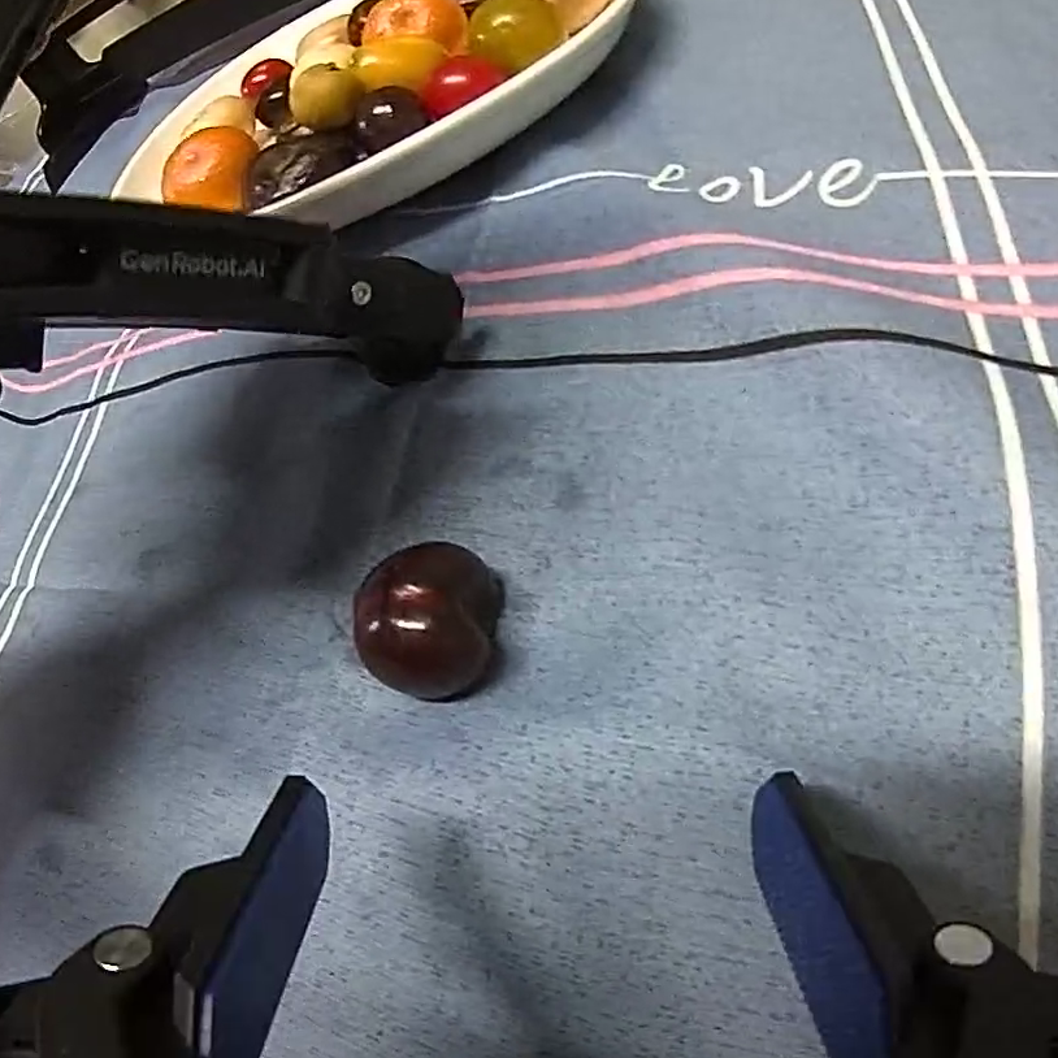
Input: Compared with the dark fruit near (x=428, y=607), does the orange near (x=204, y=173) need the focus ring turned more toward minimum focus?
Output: no
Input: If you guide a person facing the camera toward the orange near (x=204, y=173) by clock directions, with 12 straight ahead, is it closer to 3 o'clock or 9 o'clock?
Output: 3 o'clock
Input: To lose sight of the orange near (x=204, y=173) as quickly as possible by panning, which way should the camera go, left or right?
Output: right
